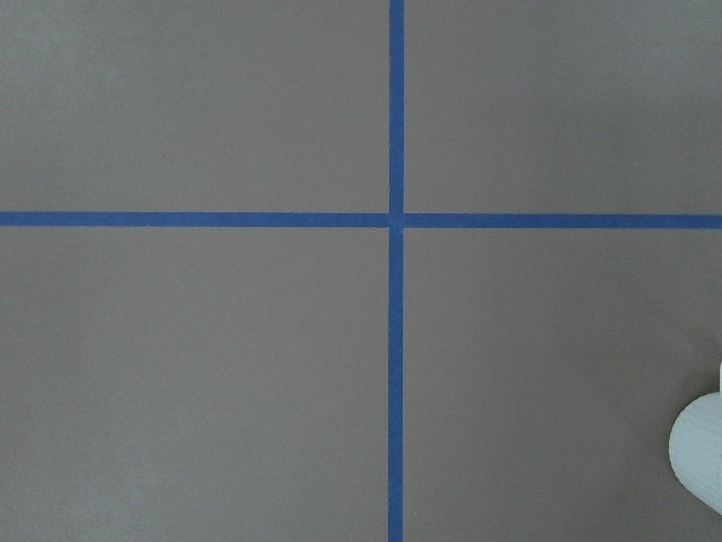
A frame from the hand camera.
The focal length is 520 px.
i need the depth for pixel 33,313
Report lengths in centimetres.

It's about 35.4 centimetres away.

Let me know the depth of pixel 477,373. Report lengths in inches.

Its depth is about 14.0 inches.

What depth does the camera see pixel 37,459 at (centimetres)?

Maybe 35.4 centimetres.

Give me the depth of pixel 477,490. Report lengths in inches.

14.0 inches from the camera.

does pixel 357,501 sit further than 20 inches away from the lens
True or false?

false

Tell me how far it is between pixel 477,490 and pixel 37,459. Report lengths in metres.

approx 0.299 metres

